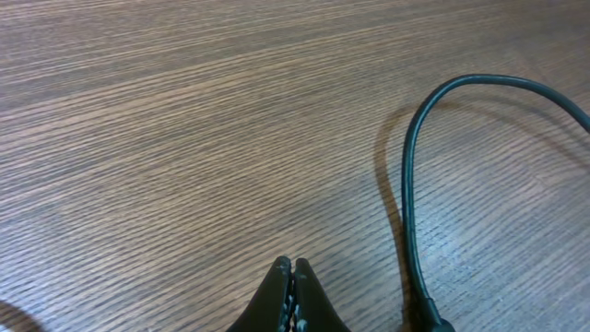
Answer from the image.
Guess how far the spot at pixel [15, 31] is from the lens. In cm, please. 14.8 cm.
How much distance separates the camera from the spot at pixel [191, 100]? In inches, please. 6.0 in.
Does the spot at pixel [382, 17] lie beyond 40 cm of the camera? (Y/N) N.
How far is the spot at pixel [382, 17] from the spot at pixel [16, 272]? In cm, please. 24.2 cm.
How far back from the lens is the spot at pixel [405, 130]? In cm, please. 17.3 cm.
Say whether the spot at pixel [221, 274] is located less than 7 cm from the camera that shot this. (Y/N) N.
